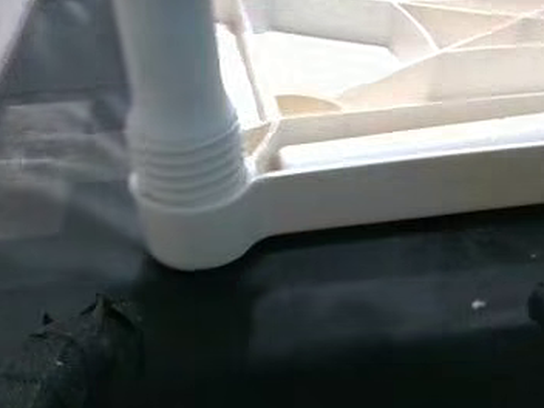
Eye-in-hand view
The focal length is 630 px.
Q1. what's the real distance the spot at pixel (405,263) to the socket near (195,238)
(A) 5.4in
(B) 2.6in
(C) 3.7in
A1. C

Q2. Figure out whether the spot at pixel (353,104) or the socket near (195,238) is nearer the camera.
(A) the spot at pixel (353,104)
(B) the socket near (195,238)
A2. B

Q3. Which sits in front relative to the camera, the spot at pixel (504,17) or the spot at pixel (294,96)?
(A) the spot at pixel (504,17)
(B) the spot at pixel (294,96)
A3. B

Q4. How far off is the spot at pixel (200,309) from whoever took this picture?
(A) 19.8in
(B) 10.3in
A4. B

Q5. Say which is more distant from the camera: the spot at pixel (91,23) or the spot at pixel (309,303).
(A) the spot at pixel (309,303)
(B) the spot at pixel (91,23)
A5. B

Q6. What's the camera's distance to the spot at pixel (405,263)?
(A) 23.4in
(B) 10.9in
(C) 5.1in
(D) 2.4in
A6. B

